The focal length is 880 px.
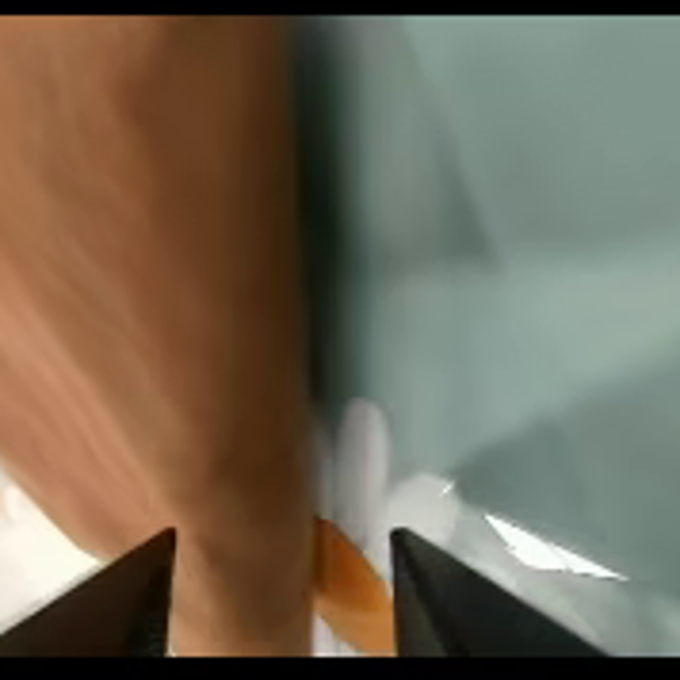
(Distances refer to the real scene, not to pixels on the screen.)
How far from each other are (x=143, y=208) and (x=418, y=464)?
74mm

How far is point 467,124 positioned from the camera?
13.2 centimetres

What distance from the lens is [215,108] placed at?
0.143m

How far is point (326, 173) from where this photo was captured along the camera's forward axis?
16.0cm

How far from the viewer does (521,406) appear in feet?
0.487

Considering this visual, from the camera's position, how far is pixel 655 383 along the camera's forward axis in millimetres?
127

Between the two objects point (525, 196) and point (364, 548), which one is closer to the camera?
point (525, 196)

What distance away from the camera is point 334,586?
0.225 metres

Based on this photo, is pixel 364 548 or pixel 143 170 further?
pixel 364 548

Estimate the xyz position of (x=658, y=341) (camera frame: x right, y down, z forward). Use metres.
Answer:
(0.043, 0.000, 0.123)

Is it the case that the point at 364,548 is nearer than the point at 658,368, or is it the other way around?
the point at 658,368

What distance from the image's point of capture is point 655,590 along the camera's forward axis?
0.470ft

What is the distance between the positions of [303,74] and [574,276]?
6.0cm

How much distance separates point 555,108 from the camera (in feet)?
0.394

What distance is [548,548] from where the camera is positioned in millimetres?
158

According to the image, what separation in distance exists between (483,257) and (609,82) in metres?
0.035

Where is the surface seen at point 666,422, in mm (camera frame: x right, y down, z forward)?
(46, 12, 128)

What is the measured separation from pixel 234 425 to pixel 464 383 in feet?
0.160

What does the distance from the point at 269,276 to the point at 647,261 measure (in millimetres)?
69

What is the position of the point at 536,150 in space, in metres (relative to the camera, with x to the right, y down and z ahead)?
(0.027, -0.026, 0.125)
